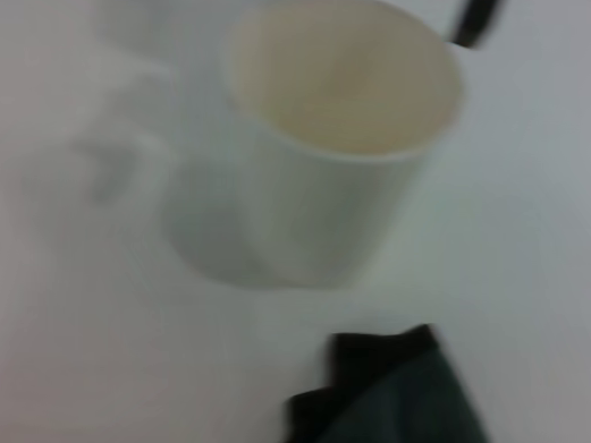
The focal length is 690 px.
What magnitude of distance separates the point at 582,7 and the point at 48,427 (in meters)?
0.341

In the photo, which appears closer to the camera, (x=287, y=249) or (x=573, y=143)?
(x=287, y=249)

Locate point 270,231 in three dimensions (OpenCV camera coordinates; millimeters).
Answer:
(-8, 3, 226)

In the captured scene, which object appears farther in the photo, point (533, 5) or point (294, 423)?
point (533, 5)

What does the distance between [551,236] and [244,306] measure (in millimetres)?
130

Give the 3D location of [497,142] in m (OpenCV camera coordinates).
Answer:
(0.090, -0.035, 0.308)

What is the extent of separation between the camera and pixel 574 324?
25.5 cm

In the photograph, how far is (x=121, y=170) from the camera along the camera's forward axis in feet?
0.880

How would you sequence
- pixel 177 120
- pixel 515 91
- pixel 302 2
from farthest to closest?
pixel 515 91 → pixel 177 120 → pixel 302 2

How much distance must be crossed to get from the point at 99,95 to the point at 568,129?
21.0 centimetres

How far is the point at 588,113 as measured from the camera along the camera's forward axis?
0.329 m

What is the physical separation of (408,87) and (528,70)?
0.518 feet

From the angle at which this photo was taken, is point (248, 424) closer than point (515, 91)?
Yes

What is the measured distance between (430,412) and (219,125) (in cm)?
14.5

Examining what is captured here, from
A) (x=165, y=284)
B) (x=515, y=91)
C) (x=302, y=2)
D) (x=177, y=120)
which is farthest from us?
(x=515, y=91)

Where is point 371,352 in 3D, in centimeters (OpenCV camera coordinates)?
(2.5, 4.3, 22.7)

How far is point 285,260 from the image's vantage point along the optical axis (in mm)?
237

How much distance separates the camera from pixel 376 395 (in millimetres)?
214

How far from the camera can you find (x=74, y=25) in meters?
0.313

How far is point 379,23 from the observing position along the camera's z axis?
20.9 cm

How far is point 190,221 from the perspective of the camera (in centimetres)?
25.8

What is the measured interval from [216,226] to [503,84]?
0.164 meters

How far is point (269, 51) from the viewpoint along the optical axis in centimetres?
20.8
